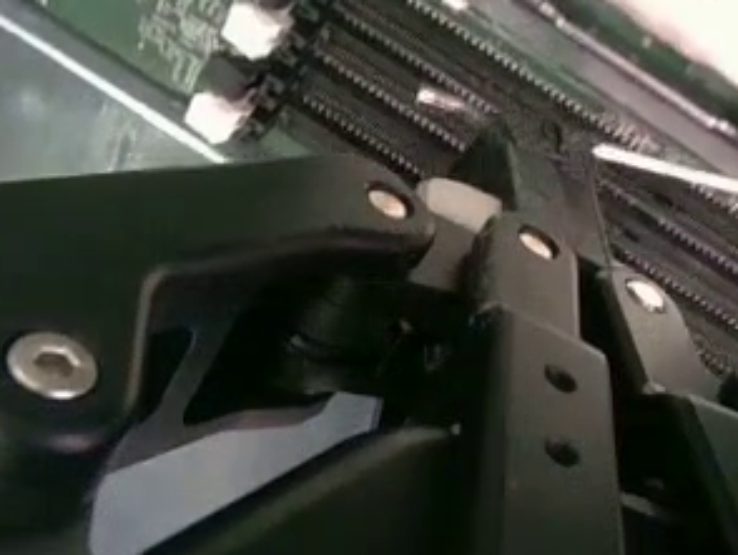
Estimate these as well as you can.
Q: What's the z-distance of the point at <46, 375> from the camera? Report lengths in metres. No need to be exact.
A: Estimated at 0.07 metres.
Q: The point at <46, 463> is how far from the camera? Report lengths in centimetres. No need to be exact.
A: It's about 7 centimetres away.
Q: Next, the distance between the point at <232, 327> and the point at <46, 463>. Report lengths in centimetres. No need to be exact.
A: roughly 4 centimetres
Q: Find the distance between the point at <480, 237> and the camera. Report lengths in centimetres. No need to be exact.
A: I'd estimate 12 centimetres.
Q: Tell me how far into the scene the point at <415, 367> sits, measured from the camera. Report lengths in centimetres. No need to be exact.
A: It's about 11 centimetres away.
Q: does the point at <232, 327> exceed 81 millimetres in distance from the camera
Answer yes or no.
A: yes
